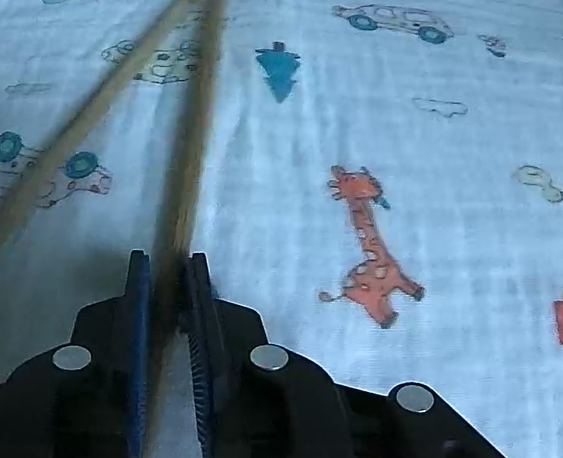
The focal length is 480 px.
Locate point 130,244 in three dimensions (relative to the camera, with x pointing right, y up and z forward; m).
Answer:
(-0.044, -0.005, 0.135)

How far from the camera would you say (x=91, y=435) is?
6.8cm

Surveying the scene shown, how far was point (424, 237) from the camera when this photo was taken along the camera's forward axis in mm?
142

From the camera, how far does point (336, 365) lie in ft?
0.396

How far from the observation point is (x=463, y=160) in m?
0.158

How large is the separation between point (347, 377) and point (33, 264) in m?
0.095

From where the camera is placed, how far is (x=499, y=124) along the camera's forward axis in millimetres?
168

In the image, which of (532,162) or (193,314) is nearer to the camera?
(193,314)

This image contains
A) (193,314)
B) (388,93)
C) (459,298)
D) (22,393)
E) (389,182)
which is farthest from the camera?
(388,93)

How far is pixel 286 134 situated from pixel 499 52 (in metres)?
0.114

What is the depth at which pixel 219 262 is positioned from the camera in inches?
5.27

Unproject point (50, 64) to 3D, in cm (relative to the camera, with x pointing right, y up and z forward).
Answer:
(-9.7, 6.9, 17.7)

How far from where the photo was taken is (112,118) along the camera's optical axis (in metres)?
0.162

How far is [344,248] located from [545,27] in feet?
0.571

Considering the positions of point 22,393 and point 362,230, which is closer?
point 22,393

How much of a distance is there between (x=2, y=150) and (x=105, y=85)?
47 millimetres

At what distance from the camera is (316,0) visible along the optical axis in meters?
0.207

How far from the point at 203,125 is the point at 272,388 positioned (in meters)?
0.106

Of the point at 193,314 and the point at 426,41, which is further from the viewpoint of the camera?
the point at 426,41

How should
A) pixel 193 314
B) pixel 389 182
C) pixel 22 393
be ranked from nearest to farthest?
pixel 22 393, pixel 193 314, pixel 389 182

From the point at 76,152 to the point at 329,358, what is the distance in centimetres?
10.7

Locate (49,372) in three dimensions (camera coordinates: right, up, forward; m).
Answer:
(-0.037, -0.026, 0.072)

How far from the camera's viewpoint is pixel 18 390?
0.066 m
